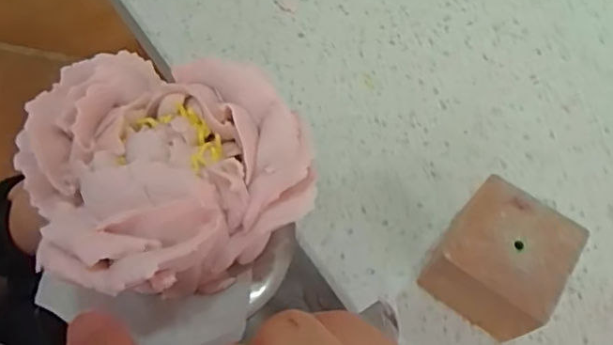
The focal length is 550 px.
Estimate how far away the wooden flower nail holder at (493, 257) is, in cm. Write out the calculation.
Edges: (540, 201), (468, 321)
True span ≈ 6.7 cm
Span in the image = sqrt((540 - 468)^2 + (321 - 201)^2) = 140 px
Distance from the camera = focal length * true span / span in the image = 550 * 6.7 / 140 = 26.3 cm
